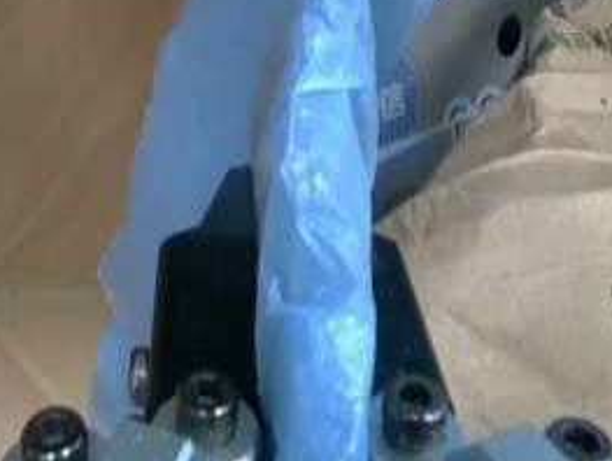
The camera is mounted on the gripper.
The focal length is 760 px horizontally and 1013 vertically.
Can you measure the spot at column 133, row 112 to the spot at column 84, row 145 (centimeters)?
around 6.2 cm
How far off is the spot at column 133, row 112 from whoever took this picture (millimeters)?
around 836 mm
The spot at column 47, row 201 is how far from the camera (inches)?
around 31.1 in
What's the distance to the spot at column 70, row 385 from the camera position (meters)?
around 0.752 m
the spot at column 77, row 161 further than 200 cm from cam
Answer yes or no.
no
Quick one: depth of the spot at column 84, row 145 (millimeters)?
around 819 mm
